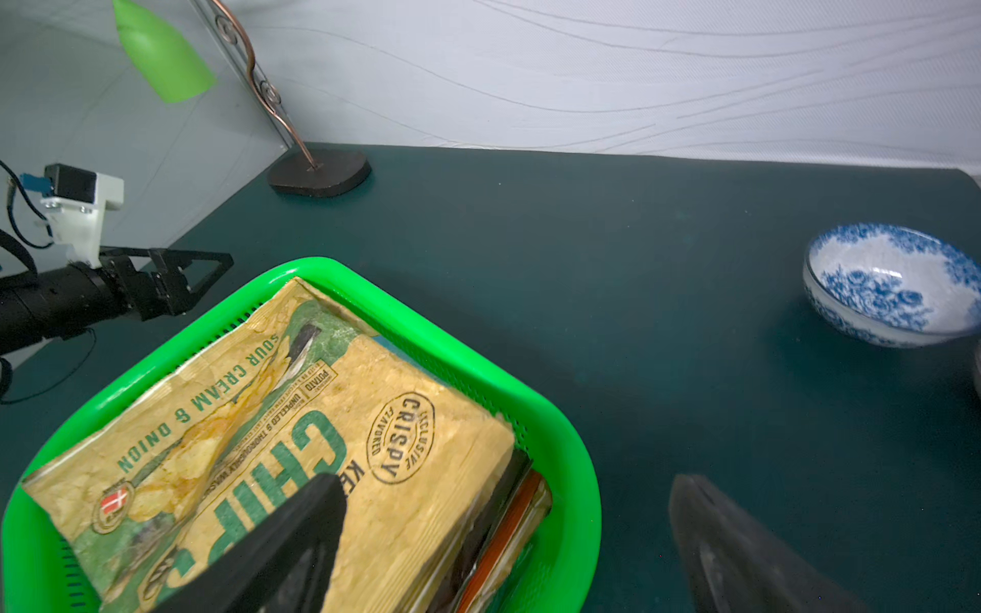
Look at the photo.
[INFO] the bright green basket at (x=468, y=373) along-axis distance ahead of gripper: 13.4 cm
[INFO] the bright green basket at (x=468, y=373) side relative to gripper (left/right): left
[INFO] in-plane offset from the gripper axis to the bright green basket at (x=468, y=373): left by 2.5 cm, down by 6.6 cm
